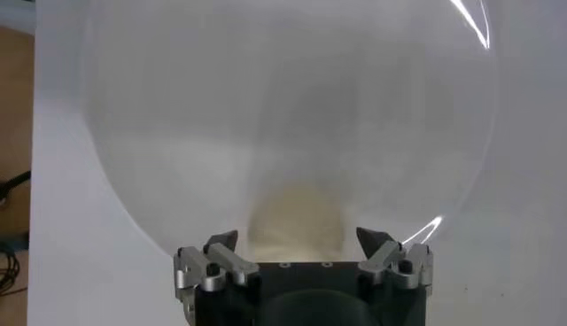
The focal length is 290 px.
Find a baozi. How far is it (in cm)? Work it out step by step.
Pixel: (297, 218)
Opposite edges: (249, 224), (343, 221)
Size in the image = sqrt((343 - 249)**2 + (224 - 221)**2) = 94 px
True size ~ 8.3 cm
Depth = focal length * true size / size in the image = 290 * 8.3 / 94 = 25.6 cm
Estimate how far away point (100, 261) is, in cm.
24.4
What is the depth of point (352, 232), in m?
0.262
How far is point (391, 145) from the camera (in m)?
0.253
